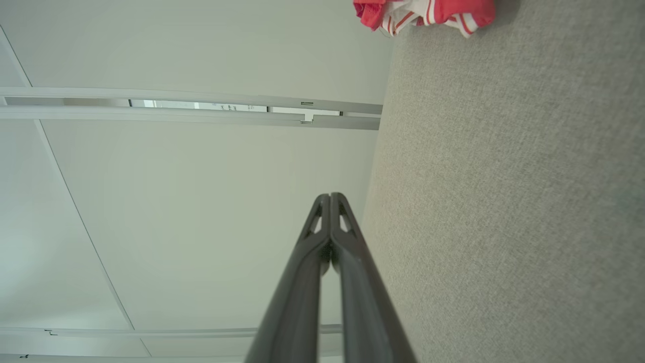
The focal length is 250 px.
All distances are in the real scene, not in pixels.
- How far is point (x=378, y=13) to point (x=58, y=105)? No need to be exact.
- 88 cm
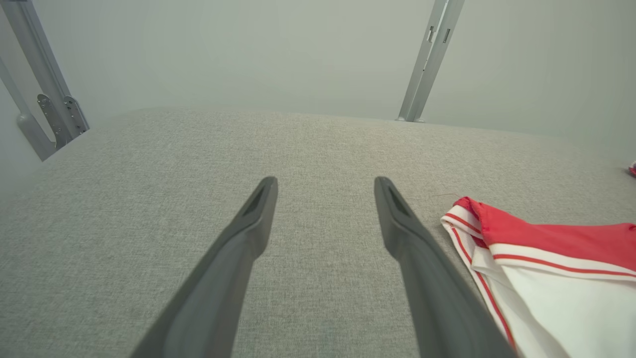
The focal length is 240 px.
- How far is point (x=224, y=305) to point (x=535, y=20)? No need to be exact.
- 94 cm
